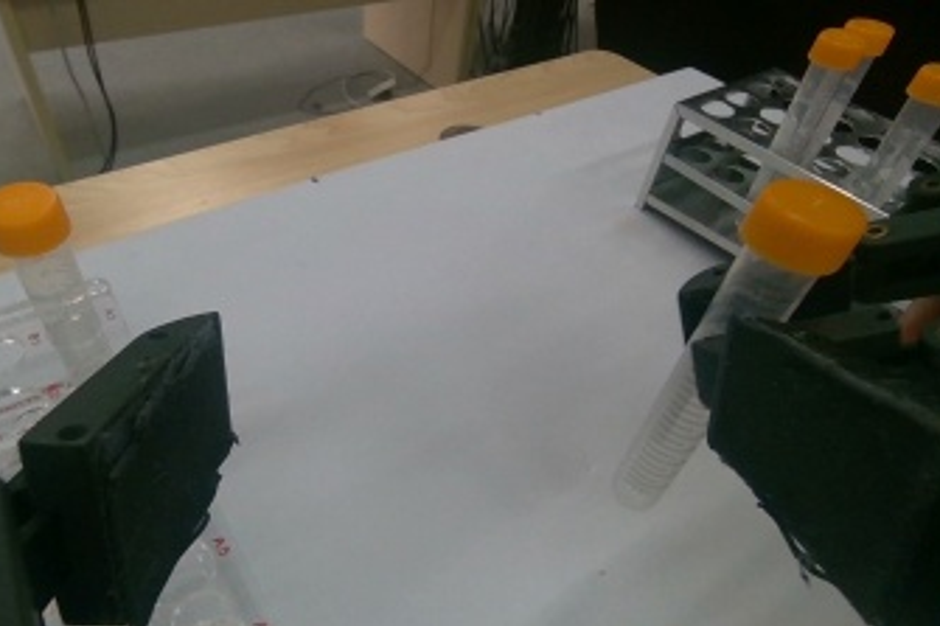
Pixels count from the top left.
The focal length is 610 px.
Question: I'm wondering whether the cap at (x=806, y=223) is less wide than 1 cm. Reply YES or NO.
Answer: NO

